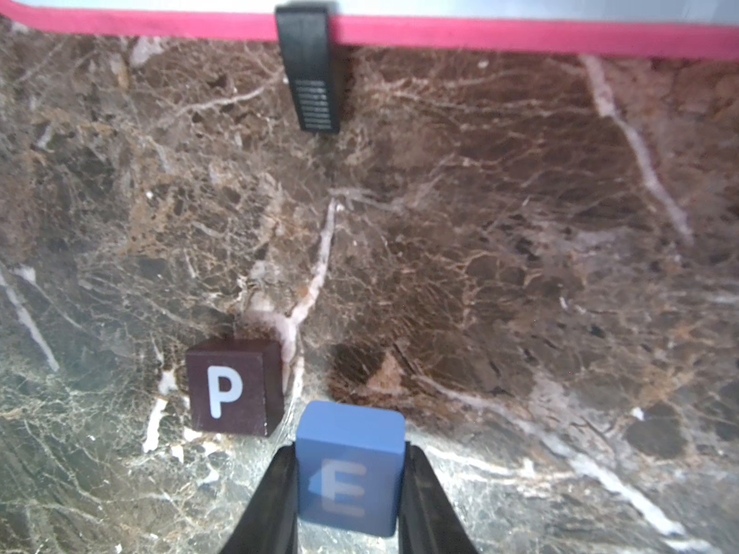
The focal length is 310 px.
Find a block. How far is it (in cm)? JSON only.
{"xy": [348, 439], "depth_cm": 8.1}
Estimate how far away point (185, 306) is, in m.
0.126
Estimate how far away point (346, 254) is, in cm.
11.1
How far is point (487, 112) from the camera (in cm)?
9.7
